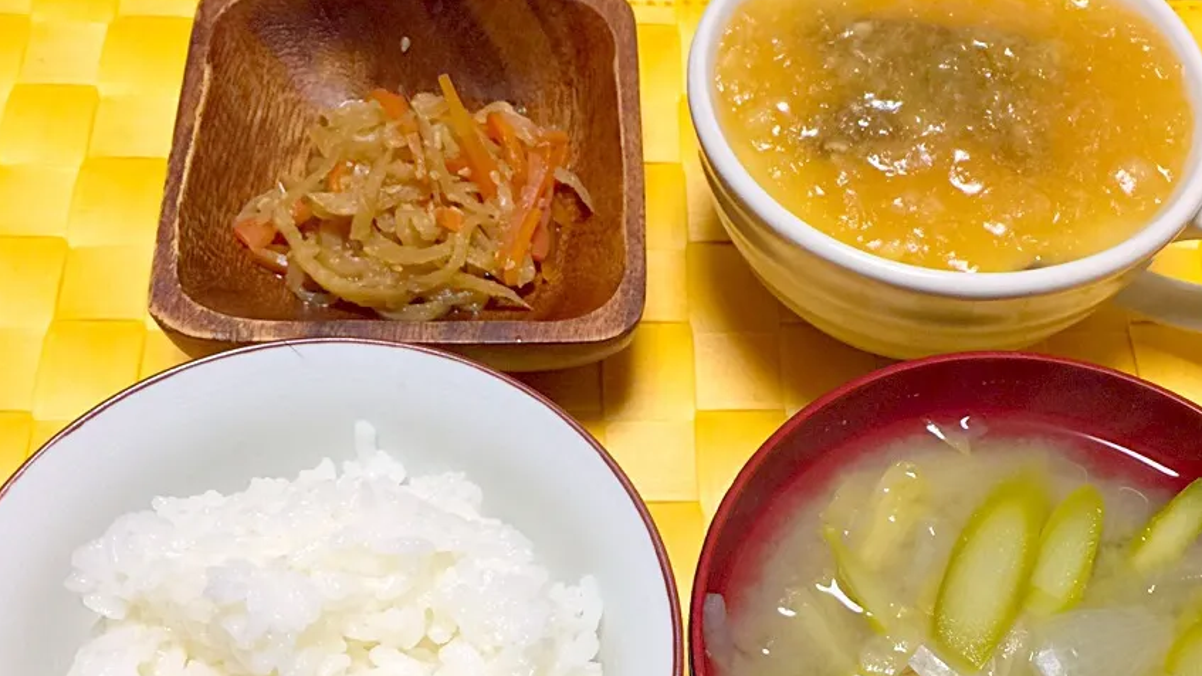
How long does the shredded vegetable side dish at (419, 206) measure from end to end? (in cm) Digits only.
7.5
Which is farther away in this picture, the ceramic mug at (991, 298) or the small wooden dish at (406, 54)?
small wooden dish
The shredded vegetable side dish at (419, 206) is how far from the camera? (in cm) Digits only.
39.9
